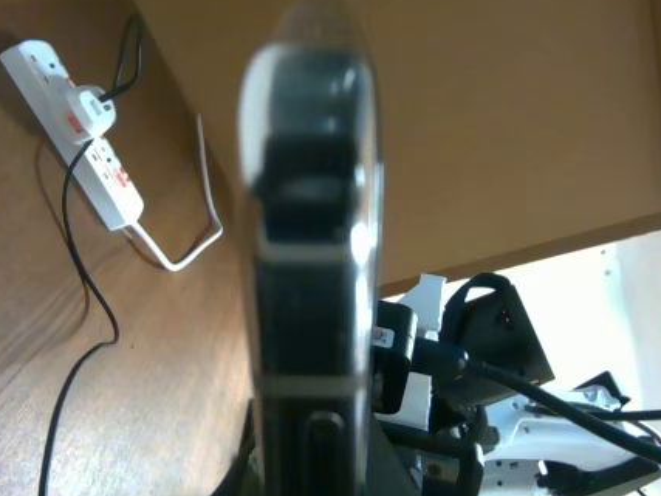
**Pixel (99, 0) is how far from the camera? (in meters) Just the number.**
0.718

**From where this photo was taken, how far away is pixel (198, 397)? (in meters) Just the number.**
0.627

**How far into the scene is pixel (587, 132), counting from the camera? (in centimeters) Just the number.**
85.3

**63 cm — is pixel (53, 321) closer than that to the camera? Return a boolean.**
true

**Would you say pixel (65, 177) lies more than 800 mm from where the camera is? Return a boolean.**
false

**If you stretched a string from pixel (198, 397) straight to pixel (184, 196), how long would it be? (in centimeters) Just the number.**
31.1

